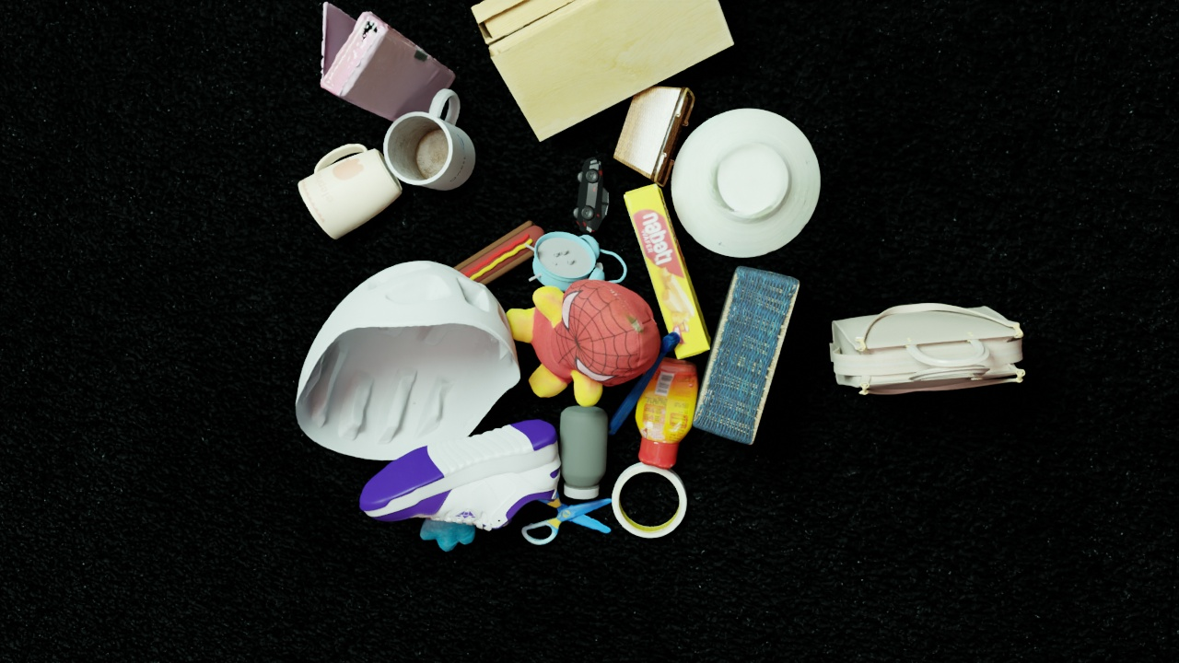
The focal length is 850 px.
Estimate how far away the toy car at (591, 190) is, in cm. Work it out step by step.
Endpoints: (597, 156), (587, 233)
True size ≈ 9.5 cm
Size in the image = √((597 - 587)² + (233 - 156)²) = 78 px
Distance = focal length × true size / size in the image = 850 × 9.5 / 78 = 103.5 cm
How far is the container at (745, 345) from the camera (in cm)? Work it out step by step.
Endpoints: (768, 271), (720, 436)
True size ≈ 19.8 cm
Size in the image = √((768 - 720)² + (436 - 271)²) = 172 px
Distance = focal length × true size / size in the image = 850 × 19.8 / 172 = 97.8 cm
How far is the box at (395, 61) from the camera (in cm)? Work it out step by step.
Endpoints: (323, 3), (449, 87)
True size ≈ 17.1 cm
Size in the image = √((449 - 323)² + (87 - 3)²) = 151 px
Distance = focal length × true size / size in the image = 850 × 17.1 / 151 = 96.3 cm
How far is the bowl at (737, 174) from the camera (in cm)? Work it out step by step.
Endpoints: (671, 182), (821, 182)
True size ≈ 17.6 cm
Size in the image = 821 - 671 = 150 px
Distance = focal length × true size / size in the image = 850 × 17.6 / 150 = 99.7 cm
